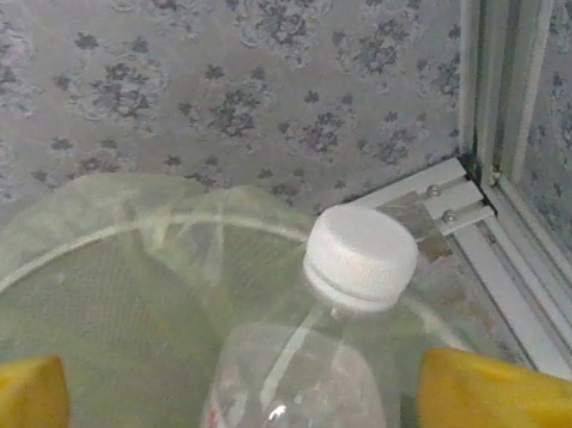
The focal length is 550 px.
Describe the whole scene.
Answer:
A clear plastic bottle with a white cap stands in front of a pale green, see-through mesh item with a curved rim. Behind it is a surface with a grey floral pattern, and pale metal framing runs along the right side. The tips of a gripper show at the lower left and right edges.
Is the camera more than 300 millimeters away from the white-capped bottle at <306, 383>?
Answer:
no
Say how far the white-capped bottle at <306, 383> is from the spot at <31, 120>. Roughly is fine.
Answer:
257 millimeters
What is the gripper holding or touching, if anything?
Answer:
Nothing that can be seen
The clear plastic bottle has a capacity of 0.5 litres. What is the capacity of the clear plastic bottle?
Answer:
The clear plastic bottle has a capacity of 0.5 litres.
Tell me how far into the scene the spot at <271, 135> sits, measured from the camera. Roughly is fine.
Answer:
432 millimeters
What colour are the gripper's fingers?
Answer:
The gripper's fingers are yellow.
Tell me which of the spot at <159, 168> and the spot at <50, 20> sits nearer to the lens.
Answer:
the spot at <50, 20>
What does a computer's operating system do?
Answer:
It manages the computer's hardware and lets other programs run.
